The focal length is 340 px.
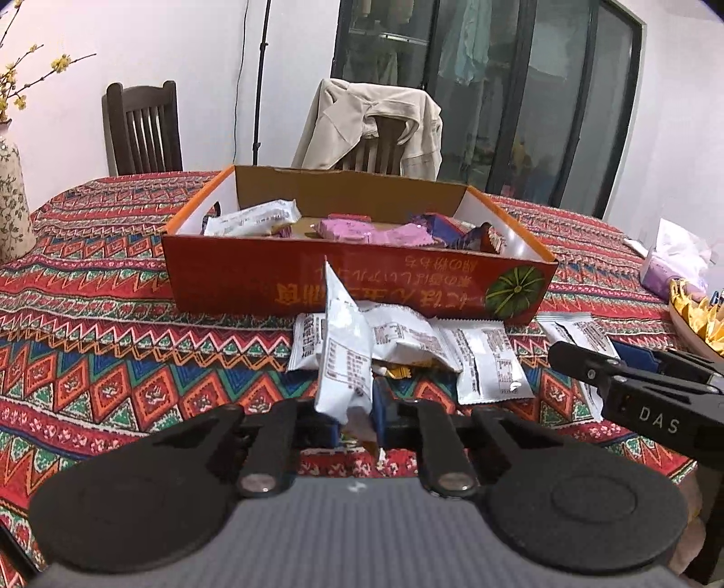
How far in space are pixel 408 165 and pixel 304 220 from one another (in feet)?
3.161

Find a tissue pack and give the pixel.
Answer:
(674,262)

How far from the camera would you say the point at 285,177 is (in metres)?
0.411

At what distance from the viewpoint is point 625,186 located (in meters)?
1.980

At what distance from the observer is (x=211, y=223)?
280 millimetres

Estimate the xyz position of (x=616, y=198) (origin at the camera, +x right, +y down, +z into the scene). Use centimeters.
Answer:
(212.0, -84.4, 209.1)

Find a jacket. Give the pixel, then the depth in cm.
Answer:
(370, 128), 118.1 cm

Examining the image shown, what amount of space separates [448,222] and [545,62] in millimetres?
2347

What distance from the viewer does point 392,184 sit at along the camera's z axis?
429 millimetres

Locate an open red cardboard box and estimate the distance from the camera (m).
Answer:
(254, 276), 0.238 m

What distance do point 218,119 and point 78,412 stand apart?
5.194ft

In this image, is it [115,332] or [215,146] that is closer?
[115,332]

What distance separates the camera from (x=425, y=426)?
0.085 metres

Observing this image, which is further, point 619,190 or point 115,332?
point 619,190

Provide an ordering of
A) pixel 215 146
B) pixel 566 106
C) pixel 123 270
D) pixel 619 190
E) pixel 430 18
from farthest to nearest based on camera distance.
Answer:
1. pixel 619 190
2. pixel 566 106
3. pixel 430 18
4. pixel 215 146
5. pixel 123 270

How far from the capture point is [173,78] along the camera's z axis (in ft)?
2.812

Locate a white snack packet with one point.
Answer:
[343, 362]

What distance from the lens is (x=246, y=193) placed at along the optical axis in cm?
41.6

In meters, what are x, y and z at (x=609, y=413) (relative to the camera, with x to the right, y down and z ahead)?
(0.115, 0.051, 0.117)

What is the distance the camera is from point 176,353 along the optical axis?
0.703 ft

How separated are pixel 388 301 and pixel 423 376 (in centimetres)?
6.6
